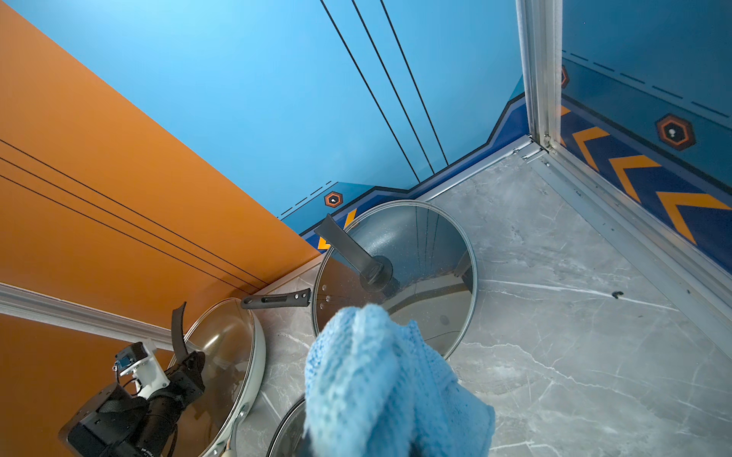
Which one is deeper in the image, the point at (x=379, y=314) or the point at (x=262, y=131)?
Answer:
I think the point at (x=262, y=131).
Estimate the camera's range to the point at (x=294, y=127). [mm] No need to be exact.
Answer:
The point at (x=294, y=127) sits about 474 mm away.
Find the real distance, not the image one, between the point at (x=117, y=290) and the point at (x=294, y=127). [mm] No need to be exact.
Answer:
Best guess: 658 mm.
Find the depth of the point at (x=154, y=275). [mm] No need to be exact.
Answer:
I'd estimate 671 mm.
